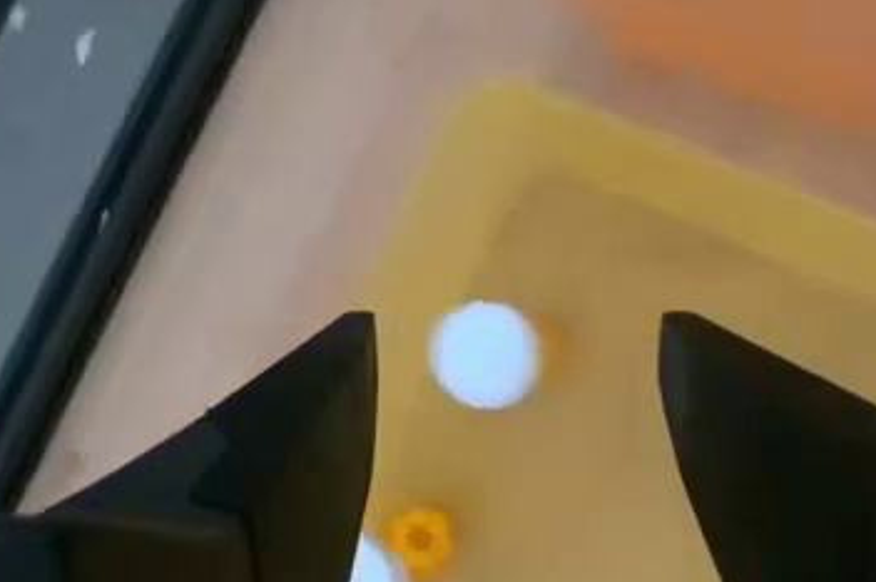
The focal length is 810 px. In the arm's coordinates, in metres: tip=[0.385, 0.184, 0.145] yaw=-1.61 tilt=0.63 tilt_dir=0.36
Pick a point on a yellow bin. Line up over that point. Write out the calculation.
Yellow bin: pixel (842, 329)
Spot straight below the gripper: (616, 378)
Offset right in the image ≈ 0.066 m
Offset up in the image ≈ 0.013 m
Image right, in the arm's axes = (cos(yaw), sin(yaw)) = (cos(-1.61), sin(-1.61)) = (-0.039, -0.999)
Image up, in the arm's axes = (-sin(yaw), cos(yaw)) = (0.999, -0.039)
Move = offset right * image right + offset up * image up = 0.066 * (-0.039, -0.999) + 0.013 * (0.999, -0.039) = (0.010, -0.066) m
New position = tip + move = (0.385, 0.184) + (0.010, -0.066) = (0.395, 0.118) m
Distance to move = sqrt(0.010^2 + (-0.066)^2) = 0.067 m
Already lined up (within 0.02 m)? 0.067 >= 0.02, so no
